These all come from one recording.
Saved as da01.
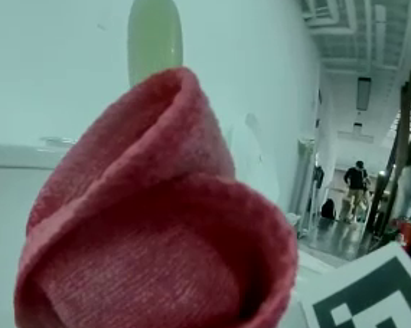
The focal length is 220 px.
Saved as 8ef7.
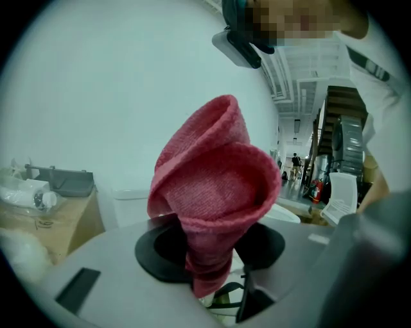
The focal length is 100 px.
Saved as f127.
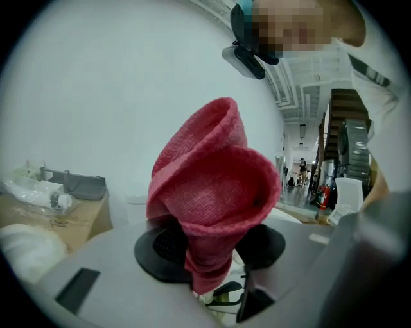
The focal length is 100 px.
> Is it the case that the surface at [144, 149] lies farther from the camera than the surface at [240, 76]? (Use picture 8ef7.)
no
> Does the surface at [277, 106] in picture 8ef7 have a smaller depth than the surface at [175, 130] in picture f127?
no
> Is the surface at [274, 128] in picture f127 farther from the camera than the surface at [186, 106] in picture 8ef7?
yes
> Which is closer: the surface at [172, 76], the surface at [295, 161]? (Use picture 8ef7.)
the surface at [172, 76]
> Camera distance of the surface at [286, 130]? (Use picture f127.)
approx. 281.7 cm
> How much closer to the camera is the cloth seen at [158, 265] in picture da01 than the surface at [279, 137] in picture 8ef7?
258.5 cm
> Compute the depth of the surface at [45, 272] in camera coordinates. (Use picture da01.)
approx. 5.0 cm
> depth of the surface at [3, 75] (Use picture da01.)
approx. 32.2 cm
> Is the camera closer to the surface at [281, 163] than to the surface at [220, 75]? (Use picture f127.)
no
